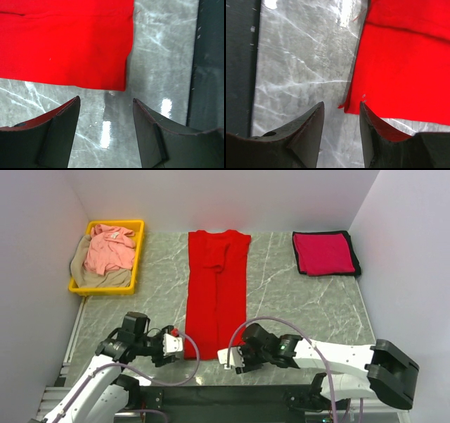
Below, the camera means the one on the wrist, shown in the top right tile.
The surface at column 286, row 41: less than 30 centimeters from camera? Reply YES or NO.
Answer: YES
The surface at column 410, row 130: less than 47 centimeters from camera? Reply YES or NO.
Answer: YES
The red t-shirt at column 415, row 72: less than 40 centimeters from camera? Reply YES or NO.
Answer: YES
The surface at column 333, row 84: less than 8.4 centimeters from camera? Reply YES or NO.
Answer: NO
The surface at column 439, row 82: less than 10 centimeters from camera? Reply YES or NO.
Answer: NO
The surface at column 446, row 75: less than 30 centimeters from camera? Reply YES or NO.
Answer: YES
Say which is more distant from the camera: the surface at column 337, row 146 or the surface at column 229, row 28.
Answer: surface at column 337, row 146
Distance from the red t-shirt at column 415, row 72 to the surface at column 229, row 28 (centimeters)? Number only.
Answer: 19.2
